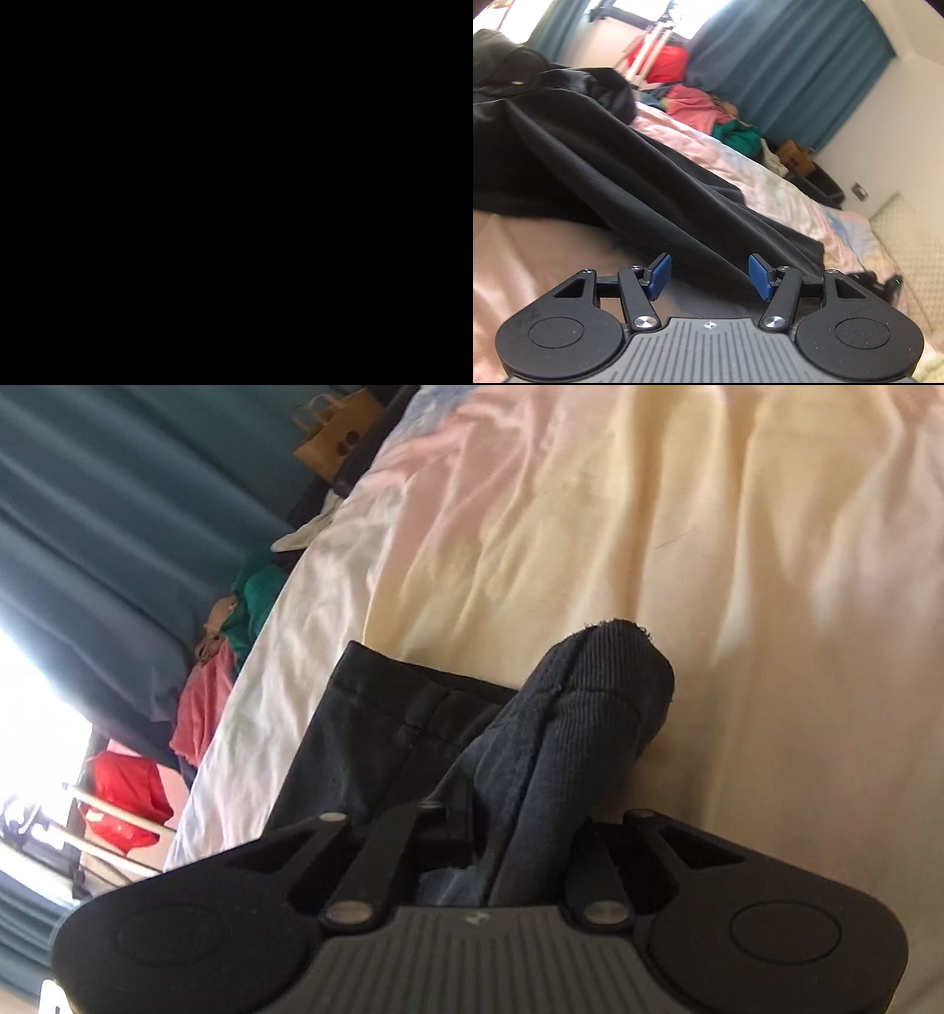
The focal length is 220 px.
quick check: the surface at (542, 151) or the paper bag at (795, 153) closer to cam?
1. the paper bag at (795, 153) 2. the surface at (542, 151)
2
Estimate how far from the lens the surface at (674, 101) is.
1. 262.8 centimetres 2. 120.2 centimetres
2
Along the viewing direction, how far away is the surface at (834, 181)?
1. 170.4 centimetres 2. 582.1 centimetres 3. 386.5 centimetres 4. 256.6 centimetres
1
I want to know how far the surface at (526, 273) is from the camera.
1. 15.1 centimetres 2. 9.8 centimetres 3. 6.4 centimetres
1
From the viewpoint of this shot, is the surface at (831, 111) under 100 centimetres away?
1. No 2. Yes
1
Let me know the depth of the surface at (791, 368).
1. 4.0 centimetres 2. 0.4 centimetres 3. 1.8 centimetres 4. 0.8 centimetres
1
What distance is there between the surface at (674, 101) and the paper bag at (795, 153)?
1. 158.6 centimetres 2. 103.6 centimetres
2
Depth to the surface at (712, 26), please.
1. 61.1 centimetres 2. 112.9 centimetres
2
